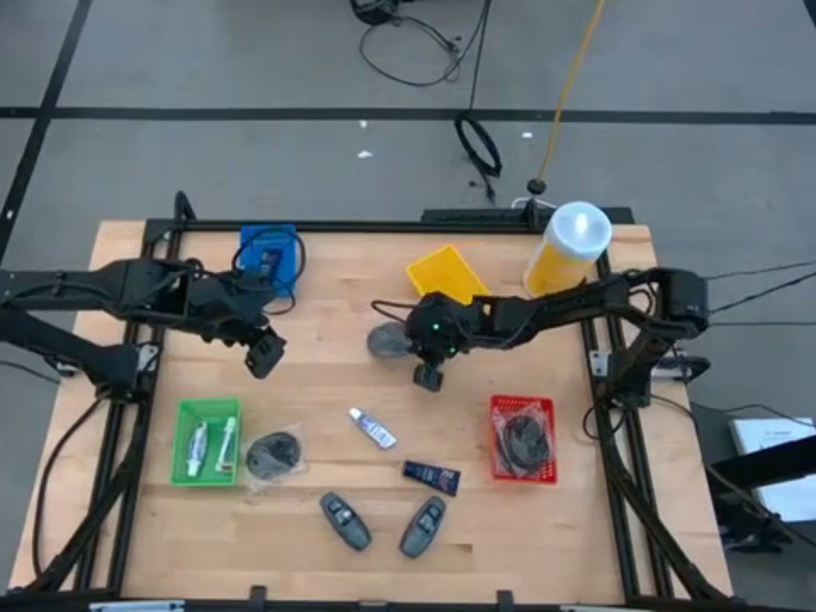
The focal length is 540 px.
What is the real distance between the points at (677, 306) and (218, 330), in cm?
59.8
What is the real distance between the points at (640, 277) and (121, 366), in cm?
80.5
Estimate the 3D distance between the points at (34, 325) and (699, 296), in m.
0.902
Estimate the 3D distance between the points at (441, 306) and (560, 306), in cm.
18.0
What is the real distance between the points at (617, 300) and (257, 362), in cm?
48.6
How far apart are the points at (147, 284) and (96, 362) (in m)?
0.317
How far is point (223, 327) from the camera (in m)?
0.739
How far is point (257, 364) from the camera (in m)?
0.745
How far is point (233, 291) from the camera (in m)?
0.654
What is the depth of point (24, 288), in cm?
64.4
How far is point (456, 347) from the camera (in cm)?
93.1
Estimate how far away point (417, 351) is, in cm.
98.1
